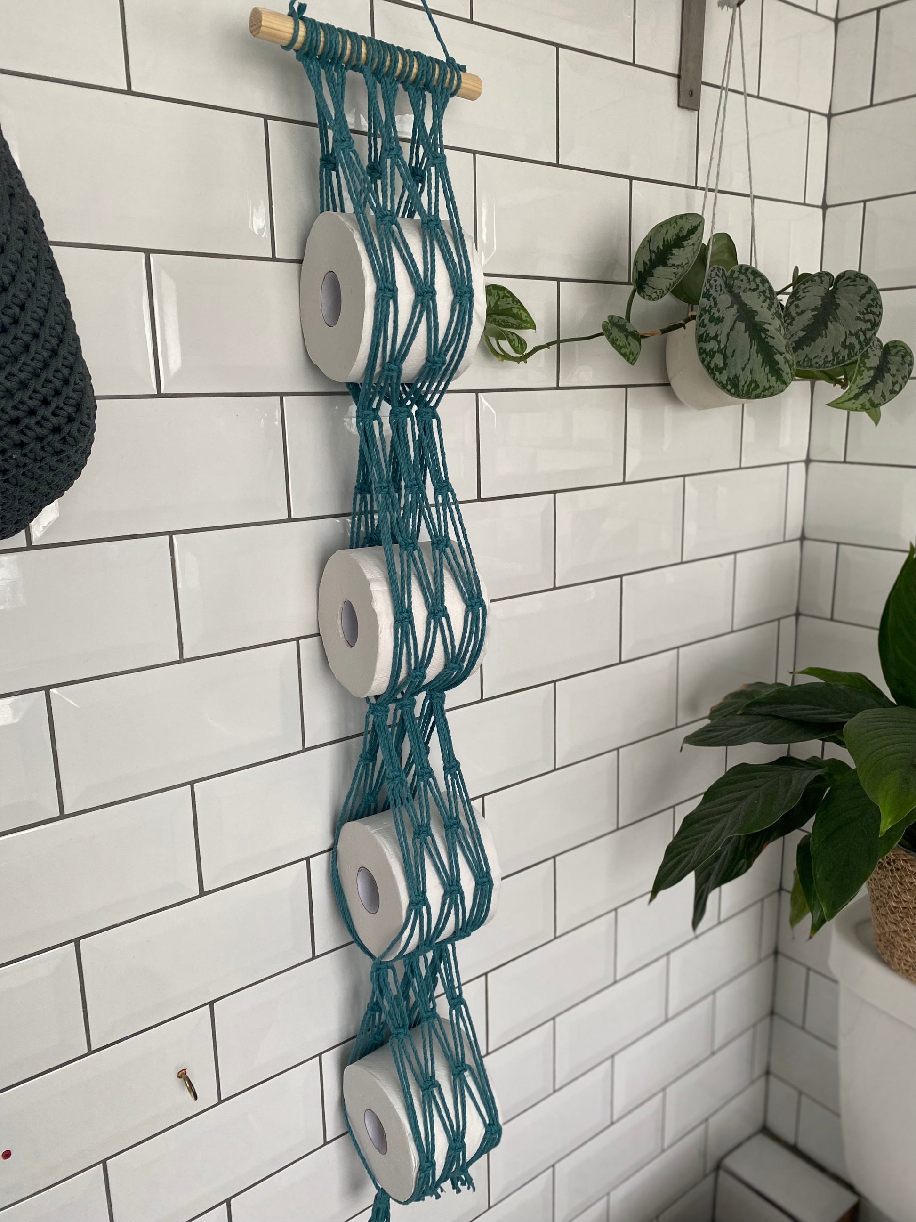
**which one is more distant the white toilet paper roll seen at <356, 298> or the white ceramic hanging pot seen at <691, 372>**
white ceramic hanging pot

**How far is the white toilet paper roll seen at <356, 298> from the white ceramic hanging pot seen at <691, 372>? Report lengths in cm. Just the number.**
35.3

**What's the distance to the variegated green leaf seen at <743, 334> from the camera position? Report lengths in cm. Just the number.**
99.8

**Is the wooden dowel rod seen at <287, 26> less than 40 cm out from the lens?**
No

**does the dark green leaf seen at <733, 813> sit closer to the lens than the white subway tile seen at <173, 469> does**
No

